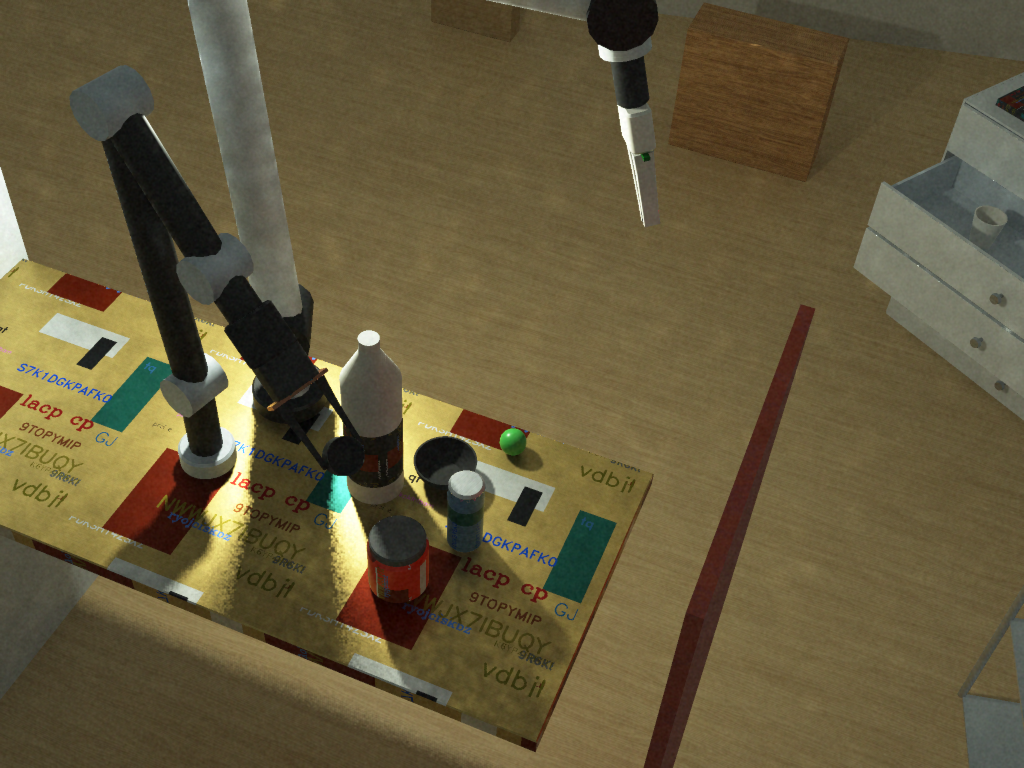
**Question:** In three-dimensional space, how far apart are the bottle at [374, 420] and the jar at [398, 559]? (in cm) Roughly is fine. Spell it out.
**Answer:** Twenty centimetres.

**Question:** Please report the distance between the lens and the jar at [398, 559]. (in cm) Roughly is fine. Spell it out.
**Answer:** One hundred sixty-nine centimetres.

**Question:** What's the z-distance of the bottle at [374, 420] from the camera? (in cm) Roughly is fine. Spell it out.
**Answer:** One hundred seventy-four centimetres.

